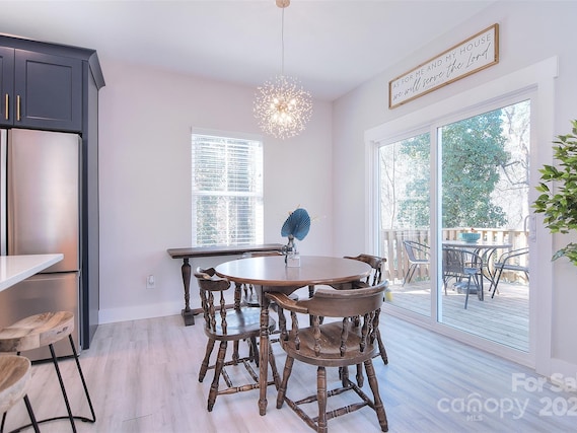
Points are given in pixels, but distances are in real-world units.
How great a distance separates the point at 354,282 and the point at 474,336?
57.4 inches

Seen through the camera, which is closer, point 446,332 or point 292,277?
point 292,277

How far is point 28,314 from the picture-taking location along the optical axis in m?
2.56

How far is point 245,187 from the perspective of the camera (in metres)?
4.31

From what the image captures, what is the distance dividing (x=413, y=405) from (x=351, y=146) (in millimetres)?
3328

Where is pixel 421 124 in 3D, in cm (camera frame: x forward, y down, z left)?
(339, -98, -141)

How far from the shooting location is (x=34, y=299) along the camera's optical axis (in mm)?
2597

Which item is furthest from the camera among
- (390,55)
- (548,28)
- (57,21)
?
(390,55)

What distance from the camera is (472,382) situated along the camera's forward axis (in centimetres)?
222

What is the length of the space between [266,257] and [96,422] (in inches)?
62.2

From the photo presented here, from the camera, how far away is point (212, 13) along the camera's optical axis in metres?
2.76

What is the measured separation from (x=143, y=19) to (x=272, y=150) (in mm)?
2097

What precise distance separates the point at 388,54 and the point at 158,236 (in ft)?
10.9

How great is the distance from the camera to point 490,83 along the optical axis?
2675 millimetres

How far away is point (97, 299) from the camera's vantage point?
11.2 ft

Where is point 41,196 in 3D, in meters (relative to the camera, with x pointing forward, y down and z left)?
(2.64, -0.16, 2.02)

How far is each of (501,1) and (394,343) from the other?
303 cm

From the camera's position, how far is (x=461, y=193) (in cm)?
308

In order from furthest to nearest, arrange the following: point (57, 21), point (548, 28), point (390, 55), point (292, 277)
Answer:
point (390, 55) > point (57, 21) > point (548, 28) > point (292, 277)

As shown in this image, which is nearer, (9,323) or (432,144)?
(9,323)

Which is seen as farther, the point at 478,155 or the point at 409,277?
the point at 409,277

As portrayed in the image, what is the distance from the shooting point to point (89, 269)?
2.98m

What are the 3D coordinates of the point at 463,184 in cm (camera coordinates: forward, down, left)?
(306, -31, -169)
